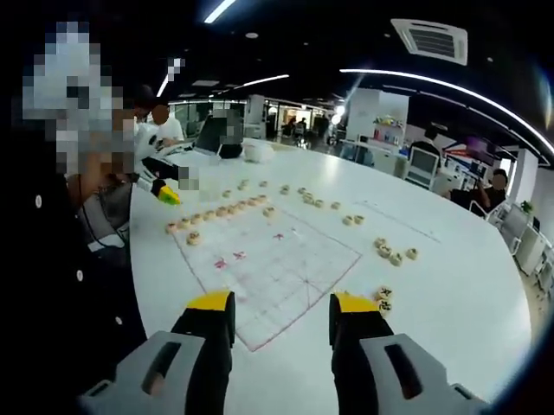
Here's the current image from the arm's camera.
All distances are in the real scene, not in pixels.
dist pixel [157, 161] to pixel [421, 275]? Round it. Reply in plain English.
They're about 0.6 m apart.

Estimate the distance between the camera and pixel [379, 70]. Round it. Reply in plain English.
Looks like 2.6 m.

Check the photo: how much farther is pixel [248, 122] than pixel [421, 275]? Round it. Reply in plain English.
Just about 5.2 m.

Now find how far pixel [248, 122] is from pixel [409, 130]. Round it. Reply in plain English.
Looks like 5.0 m.

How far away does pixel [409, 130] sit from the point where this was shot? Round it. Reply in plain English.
Maybe 3.9 m.

